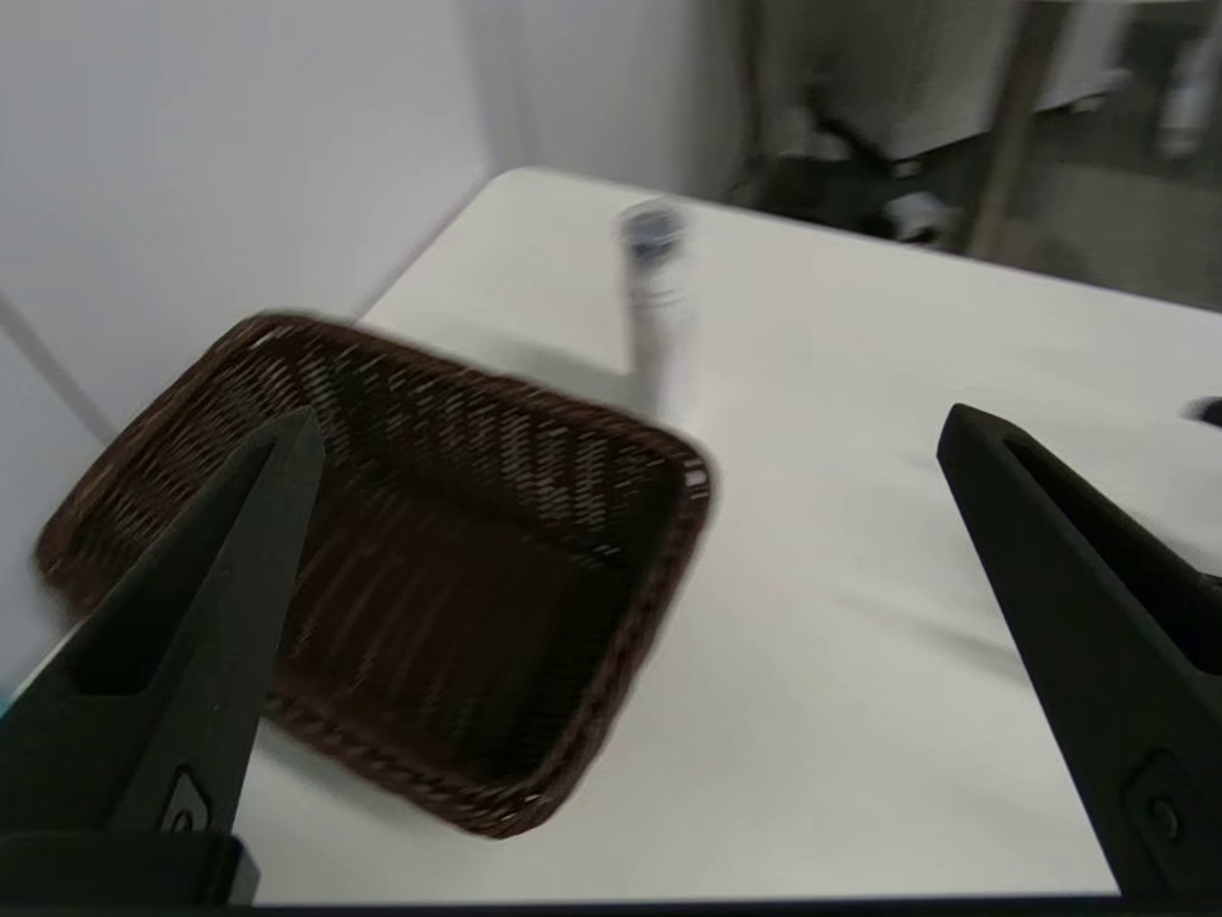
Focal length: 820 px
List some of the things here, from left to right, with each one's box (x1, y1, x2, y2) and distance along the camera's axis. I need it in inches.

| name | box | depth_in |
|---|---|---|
| brown wicker basket | [37, 315, 710, 837] | 18.8 |
| white cylindrical bottle | [621, 200, 698, 425] | 17.9 |

